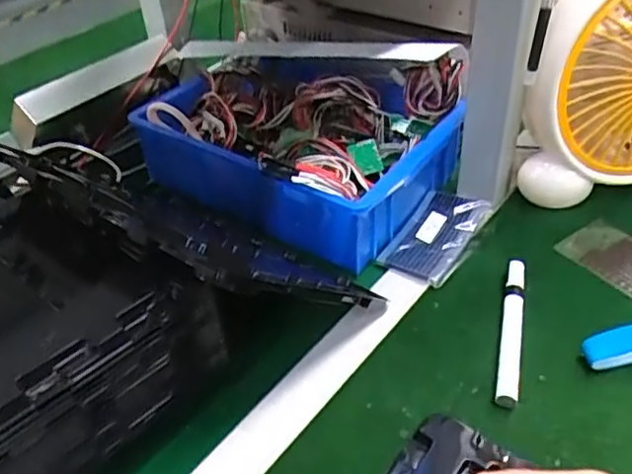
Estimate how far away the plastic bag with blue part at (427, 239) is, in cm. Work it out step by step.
Edges: (376, 262), (490, 203)
True span ~ 11.9 cm
Span in pixels = sqrt((490 - 376)**2 + (262 - 203)**2) = 128 px
Focal length ~ 630 px
Depth = focal length * true span / span in pixels = 630 * 11.9 / 128 = 58.6 cm
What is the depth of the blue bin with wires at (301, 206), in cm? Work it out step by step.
Edges: (139, 107), (404, 225)
True span ~ 29.6 cm
Span in pixels = sqrt((404 - 139)**2 + (225 - 107)**2) = 290 px
Depth = focal length * true span / span in pixels = 630 * 29.6 / 290 = 64.3 cm
